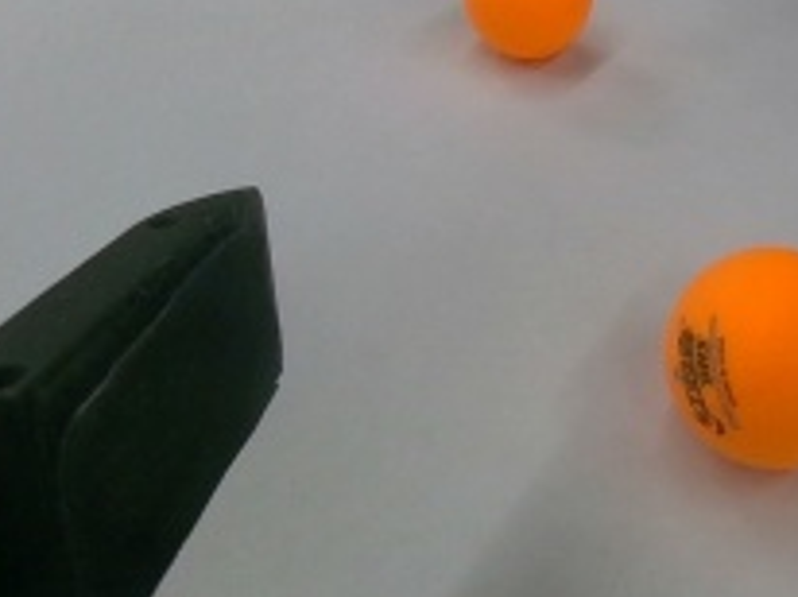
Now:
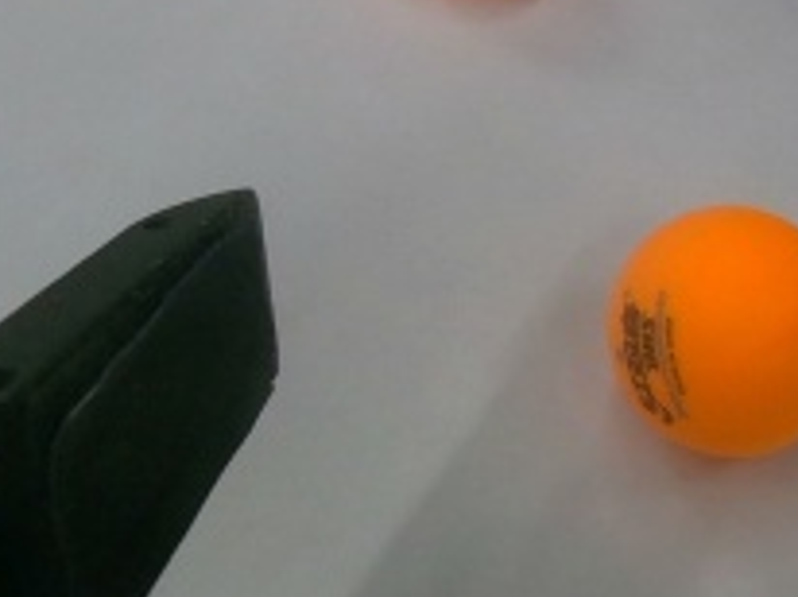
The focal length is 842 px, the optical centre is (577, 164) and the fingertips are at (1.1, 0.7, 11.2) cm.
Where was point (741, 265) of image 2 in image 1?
[783, 293]
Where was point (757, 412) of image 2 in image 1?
out of view
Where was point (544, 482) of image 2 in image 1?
[607, 492]
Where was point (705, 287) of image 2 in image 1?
[750, 312]
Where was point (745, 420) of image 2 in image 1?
[789, 429]
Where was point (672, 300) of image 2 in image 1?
[722, 322]
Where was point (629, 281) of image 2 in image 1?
[683, 309]
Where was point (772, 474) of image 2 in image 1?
out of view
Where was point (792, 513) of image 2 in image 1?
out of view
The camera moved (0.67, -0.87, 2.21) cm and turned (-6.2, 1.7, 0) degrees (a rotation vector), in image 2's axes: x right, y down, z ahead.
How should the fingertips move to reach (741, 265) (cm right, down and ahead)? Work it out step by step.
Same point in image 1: (783, 293)
Lens distortion: small
With the camera's turn undone = (783, 293) rotated by (6.2, -1.7, 0) degrees = (755, 200)
Shift in y = 200 - 265 = -65 px
Pixels from centre = 200 - 164 = 36 px
Depth = (focal length · move down - pixels from centre · move ahead) / shift = (842 · (-0.87) - 36 · 2.21) / (-65) = (-732.54 - 79.56) / (-65) = -812.1 / (-65) = 12.5 cm
Right of the camera = (x - centre x) · depth / focal length = (741 - 577) · 12.5 / 842 = 2.4 cm
Down from the camera = (y - centre y) · depth / focal length = (265 - 164) · 12.5 / 842 = 1.5 cm
Offset = (right, down, depth) - fingertips = (2.4, 1.5, 12.5) - (1.1, 0.7, 11.2) = (1.3, 0.8, 1.3) cm
Between the fingers? maybe
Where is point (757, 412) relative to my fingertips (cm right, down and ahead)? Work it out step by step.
Same point in image 1: out of view, so can't triangulate
Depth by eye ≈ 12.2 cm
Right of the camera = (x - centre x) · depth / focal length = (757 - 577) · 12.2 / 842 = 2.6 cm
Down from the camera = (y - centre y) · depth / focal length = (412 - 164) · 12.2 / 842 = 3.6 cm
Offset = (right, down, depth) - fingertips = (2.6, 3.6, 12.2) - (1.1, 0.7, 11.2) = (1.5, 2.9, 1.0) cm
Between the fingers? no
